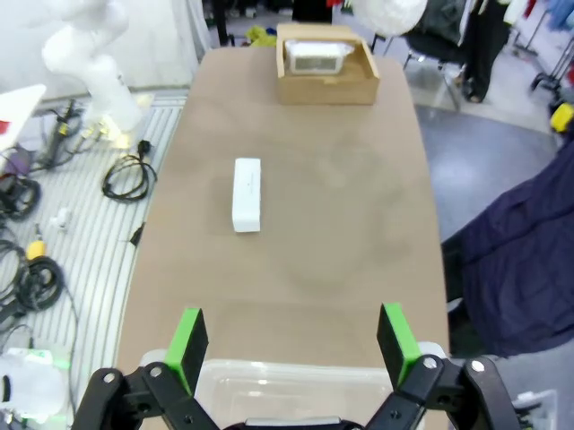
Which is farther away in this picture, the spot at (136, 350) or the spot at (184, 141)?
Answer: The spot at (184, 141) lies farther out.
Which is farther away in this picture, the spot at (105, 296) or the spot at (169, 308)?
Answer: The spot at (105, 296) lies farther out.
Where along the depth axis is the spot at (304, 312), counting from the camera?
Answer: The camera is 54.9 centimetres from the spot at (304, 312).
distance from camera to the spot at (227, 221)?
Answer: The camera is 62.8 centimetres from the spot at (227, 221).
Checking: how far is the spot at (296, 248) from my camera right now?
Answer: Somewhere near 60.3 centimetres.
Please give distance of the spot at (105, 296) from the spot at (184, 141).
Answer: Just about 41.4 centimetres.
